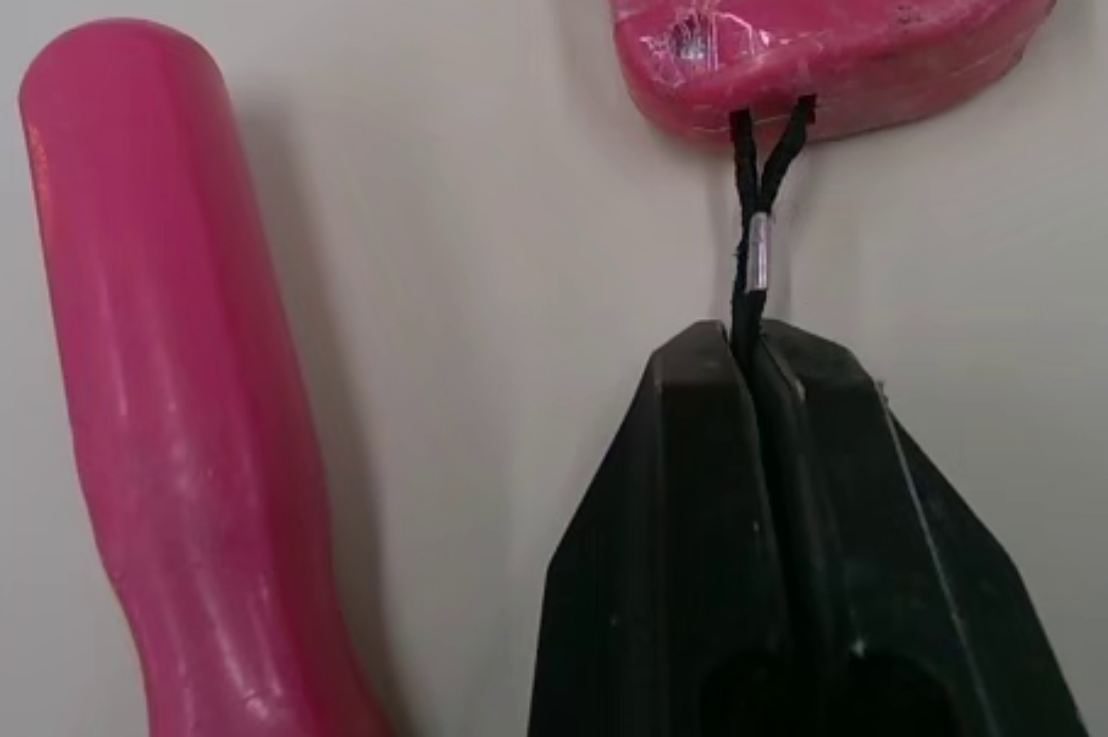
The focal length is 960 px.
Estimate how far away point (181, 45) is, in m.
0.108
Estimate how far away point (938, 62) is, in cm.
10.5
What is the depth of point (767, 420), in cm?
7.8
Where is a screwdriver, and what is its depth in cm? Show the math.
Position in the image: (191, 418)
Opposite edges: (77, 456), (307, 415)
Size in the image = sqrt((307 - 77)^2 + (456 - 415)^2) = 234 px
Real size: about 2.1 cm
Distance from the camera = focal length * real size / size in the image = 960 * 2.1 / 234 = 8.6 cm
